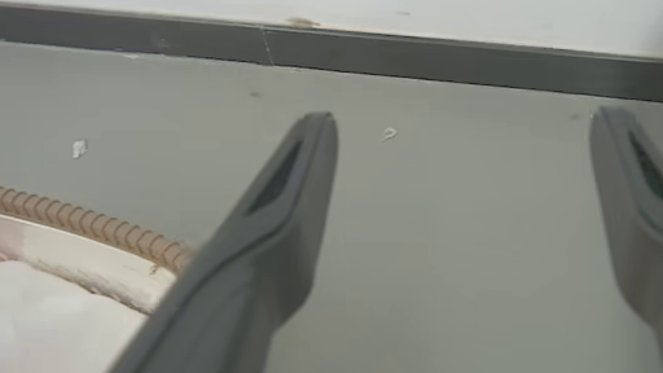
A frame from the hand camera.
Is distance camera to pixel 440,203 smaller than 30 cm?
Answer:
No.
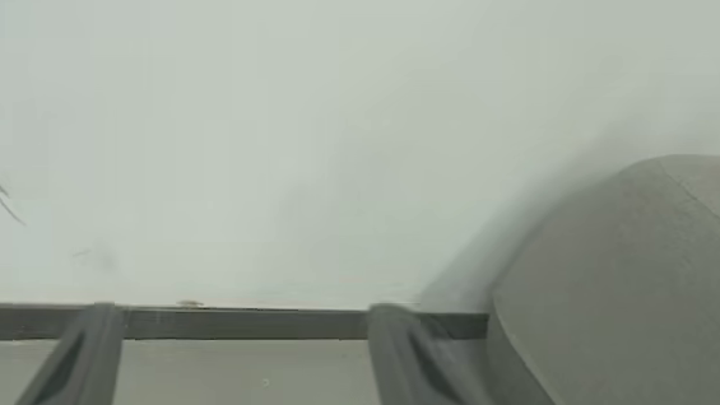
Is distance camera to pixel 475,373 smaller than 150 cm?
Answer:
Yes.
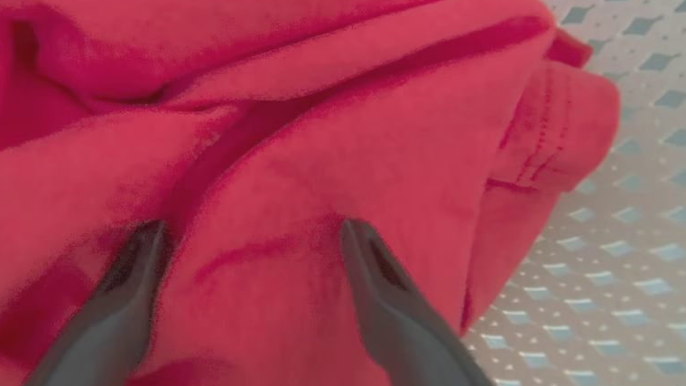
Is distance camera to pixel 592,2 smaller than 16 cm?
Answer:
Yes.
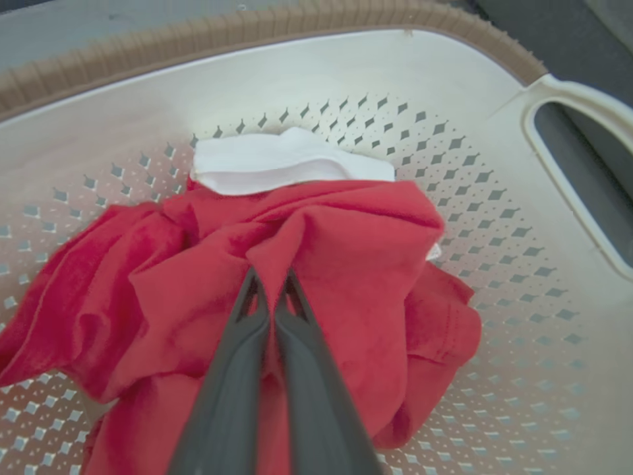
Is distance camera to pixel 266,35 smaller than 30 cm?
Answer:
Yes.
